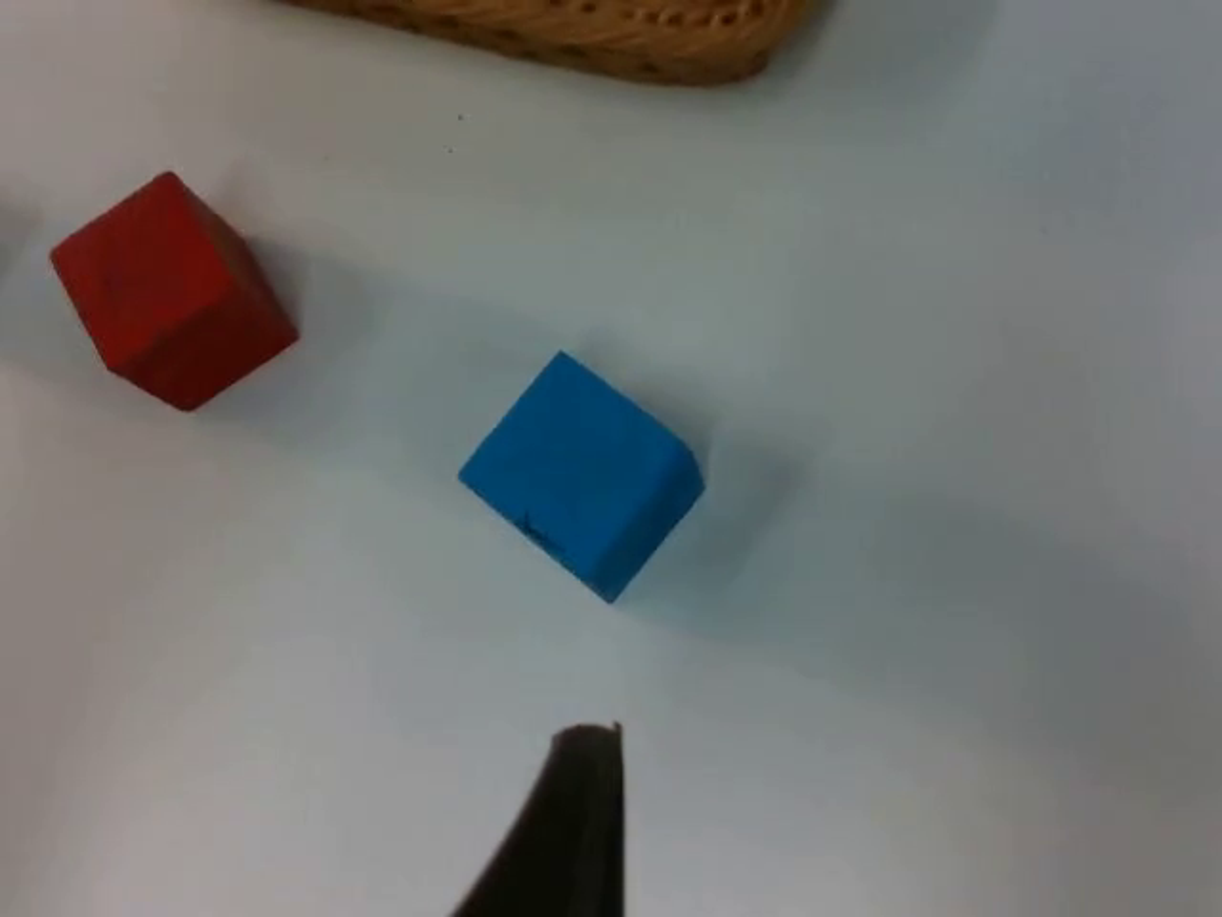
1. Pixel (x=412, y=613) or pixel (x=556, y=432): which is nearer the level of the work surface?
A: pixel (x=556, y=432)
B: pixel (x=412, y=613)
B
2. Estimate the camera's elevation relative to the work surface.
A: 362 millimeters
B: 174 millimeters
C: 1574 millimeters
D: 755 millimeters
A
